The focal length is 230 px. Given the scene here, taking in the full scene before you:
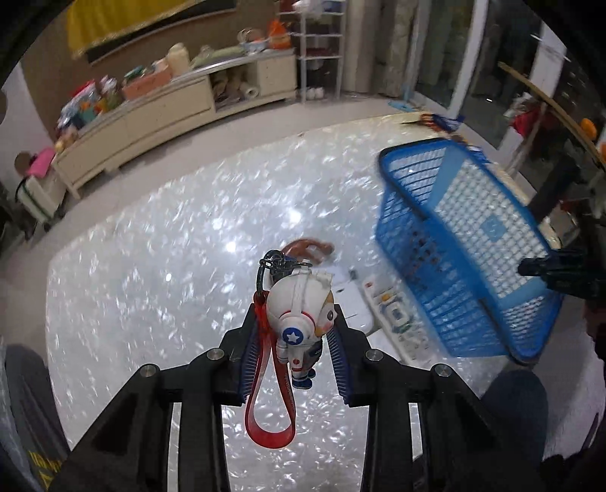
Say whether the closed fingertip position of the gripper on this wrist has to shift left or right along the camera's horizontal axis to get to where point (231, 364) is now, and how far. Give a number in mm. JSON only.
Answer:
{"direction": "left", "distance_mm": 23}

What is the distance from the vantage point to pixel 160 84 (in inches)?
34.62

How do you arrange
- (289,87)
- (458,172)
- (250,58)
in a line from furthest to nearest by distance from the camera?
(289,87) > (250,58) > (458,172)

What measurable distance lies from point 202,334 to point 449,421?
0.286m

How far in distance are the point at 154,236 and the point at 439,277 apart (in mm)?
419

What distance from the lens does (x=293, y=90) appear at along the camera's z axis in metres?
1.412

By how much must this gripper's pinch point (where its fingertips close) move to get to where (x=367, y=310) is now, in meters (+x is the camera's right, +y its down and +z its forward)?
(0.083, 0.035, 0.132)

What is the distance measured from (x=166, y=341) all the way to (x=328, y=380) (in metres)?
0.216

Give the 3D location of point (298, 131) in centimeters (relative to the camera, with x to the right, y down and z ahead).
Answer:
(0.1, -72.2, 126.3)

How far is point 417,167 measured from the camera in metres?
0.262

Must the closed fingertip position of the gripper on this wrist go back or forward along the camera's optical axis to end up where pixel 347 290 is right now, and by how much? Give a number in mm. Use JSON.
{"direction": "forward", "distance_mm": 141}

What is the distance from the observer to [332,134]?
47.8cm

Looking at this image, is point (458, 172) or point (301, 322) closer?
point (301, 322)

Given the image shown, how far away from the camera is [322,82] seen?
4.869ft

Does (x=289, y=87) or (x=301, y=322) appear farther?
(x=289, y=87)

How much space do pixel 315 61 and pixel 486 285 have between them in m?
1.890

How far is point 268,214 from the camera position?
363mm

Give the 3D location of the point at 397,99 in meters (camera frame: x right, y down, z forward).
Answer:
(0.892, -1.369, 1.606)

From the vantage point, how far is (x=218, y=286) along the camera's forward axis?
302 mm

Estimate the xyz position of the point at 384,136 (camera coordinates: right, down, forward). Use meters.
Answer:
(0.206, -0.274, 0.475)

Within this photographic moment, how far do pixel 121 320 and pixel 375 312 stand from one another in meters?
0.365

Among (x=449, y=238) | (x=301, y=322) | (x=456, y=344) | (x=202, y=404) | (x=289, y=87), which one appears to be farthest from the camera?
(x=289, y=87)

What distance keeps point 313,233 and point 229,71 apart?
5.310ft

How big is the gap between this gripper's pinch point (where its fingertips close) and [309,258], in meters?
0.189

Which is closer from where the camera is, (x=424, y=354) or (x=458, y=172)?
(x=424, y=354)

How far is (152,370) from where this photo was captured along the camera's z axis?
0.208 ft

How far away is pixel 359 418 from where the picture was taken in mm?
215
